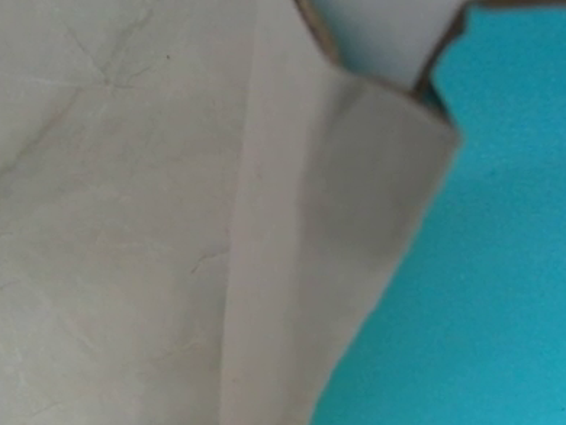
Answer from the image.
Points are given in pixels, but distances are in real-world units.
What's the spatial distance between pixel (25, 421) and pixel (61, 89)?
That's roughly 108mm.
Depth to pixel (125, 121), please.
Somewhere near 184mm.
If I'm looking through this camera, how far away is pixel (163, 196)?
It's roughly 183mm from the lens.
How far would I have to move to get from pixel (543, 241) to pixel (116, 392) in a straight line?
roughly 133mm
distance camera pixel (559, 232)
That's 160mm.
